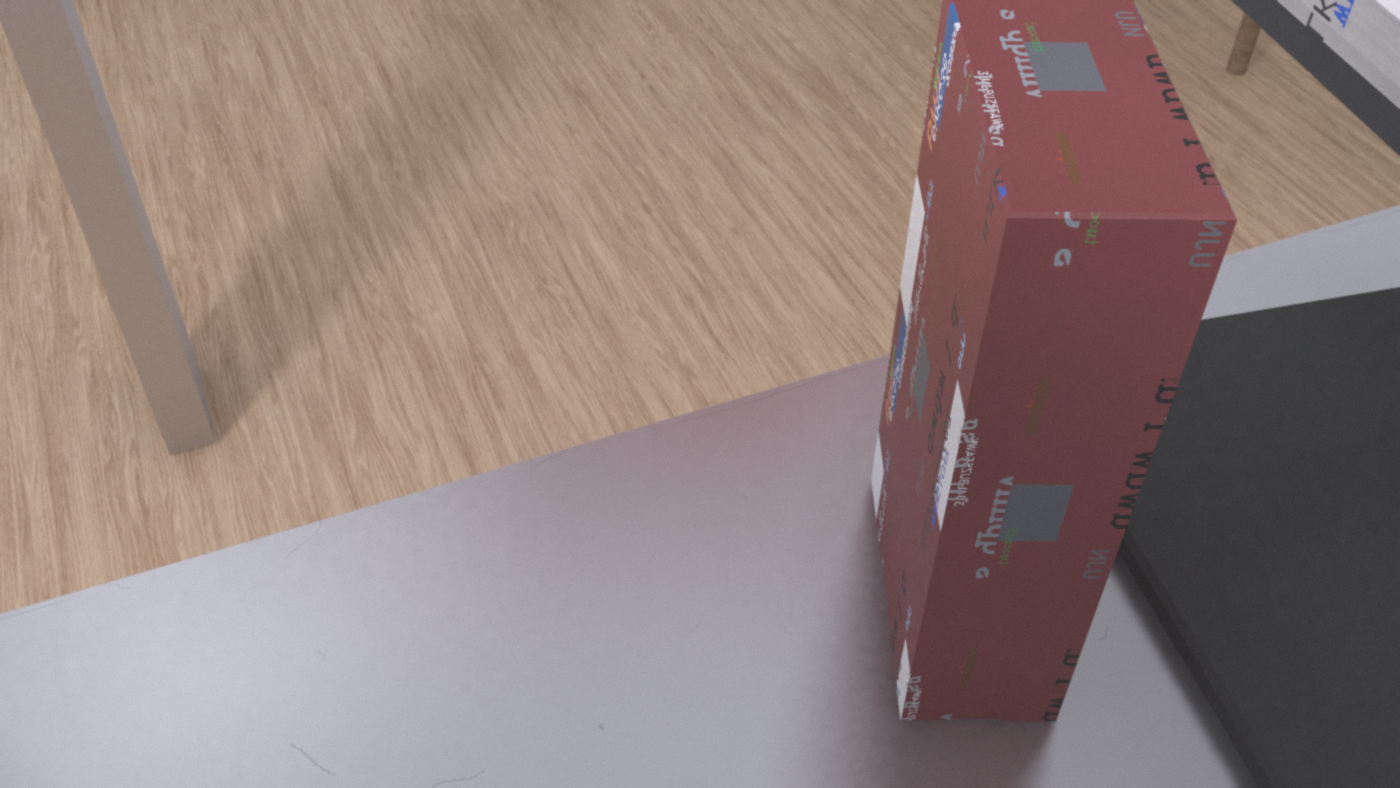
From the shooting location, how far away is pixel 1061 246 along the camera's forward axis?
0.240 metres

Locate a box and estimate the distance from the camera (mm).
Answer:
(1033,344), 257 mm

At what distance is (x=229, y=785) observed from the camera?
0.335 m

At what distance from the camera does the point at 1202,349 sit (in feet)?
1.445

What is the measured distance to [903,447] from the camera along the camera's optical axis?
34.8cm

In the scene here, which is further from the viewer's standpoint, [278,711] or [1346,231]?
[1346,231]

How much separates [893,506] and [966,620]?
2.07 inches

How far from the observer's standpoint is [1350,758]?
332 mm

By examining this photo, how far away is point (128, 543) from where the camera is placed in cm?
128.2

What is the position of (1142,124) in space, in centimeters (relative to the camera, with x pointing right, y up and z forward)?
(8.5, 5.2, 25.6)

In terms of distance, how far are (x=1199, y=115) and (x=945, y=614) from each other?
170.6cm

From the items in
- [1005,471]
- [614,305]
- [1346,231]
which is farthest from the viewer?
[614,305]

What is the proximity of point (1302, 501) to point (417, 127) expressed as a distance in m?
1.563

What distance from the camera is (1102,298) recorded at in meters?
0.249

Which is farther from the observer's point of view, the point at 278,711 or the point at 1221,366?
the point at 1221,366

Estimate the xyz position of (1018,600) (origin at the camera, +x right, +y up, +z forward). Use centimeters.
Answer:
(7.5, -4.8, 31.3)

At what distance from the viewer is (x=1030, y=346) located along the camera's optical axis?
0.844 feet

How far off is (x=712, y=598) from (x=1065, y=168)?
0.177m
